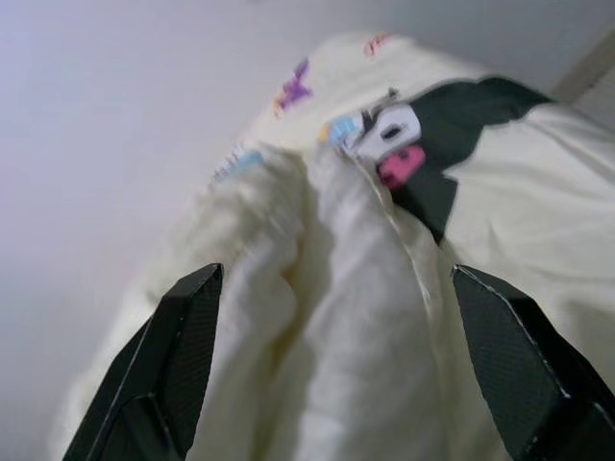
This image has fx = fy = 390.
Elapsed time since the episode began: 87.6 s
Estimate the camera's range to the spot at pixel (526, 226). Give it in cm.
18.9
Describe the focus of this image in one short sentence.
The image is soft and somewhat blurry.
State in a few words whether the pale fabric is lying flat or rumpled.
Rumpled, with raised folds
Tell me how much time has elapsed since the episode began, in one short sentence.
87.6 seconds have elapsed since the episode began.
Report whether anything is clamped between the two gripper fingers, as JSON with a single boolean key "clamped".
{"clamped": false}
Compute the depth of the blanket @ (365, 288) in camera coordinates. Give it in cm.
19.2
